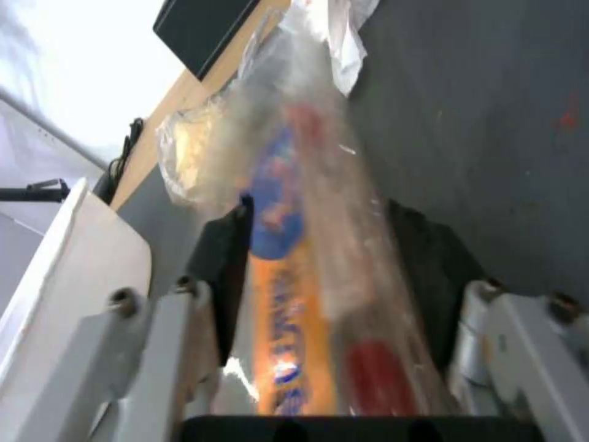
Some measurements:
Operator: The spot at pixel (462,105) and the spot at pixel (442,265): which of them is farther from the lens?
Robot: spot at pixel (462,105)
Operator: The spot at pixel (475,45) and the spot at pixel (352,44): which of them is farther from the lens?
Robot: spot at pixel (352,44)
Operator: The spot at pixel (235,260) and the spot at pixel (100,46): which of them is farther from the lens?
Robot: spot at pixel (100,46)
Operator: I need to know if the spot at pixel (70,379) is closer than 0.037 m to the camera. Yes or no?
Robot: No
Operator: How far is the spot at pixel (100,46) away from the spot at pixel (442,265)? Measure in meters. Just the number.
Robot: 0.815
